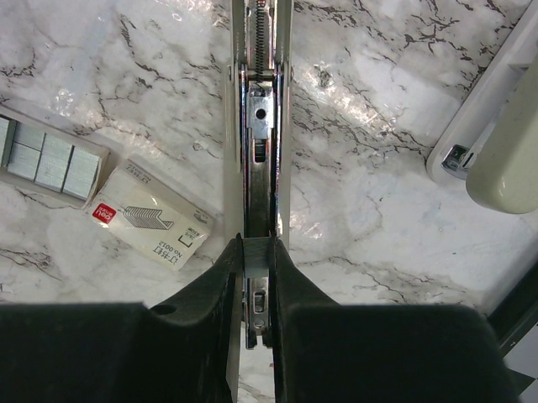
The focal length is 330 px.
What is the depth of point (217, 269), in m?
0.105
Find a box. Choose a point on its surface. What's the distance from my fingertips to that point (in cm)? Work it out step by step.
Where the fingertips would meet: pixel (257, 246), depth: about 14.9 cm
Box: pixel (139, 209), depth: about 15.7 cm
Ahead = object depth - fingertip depth = 15.7 - 14.9 = 0.8 cm
Right of the fingertips: about -5.7 cm
Down from the fingertips: about -1.7 cm
Straight-line distance = sqrt(ahead^2 + right^2 + down^2) = sqrt(0.8^2 + (-5.7)^2 + (-1.7)^2) = 6.0 cm
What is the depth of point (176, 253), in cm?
16.8
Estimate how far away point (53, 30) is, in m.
0.140
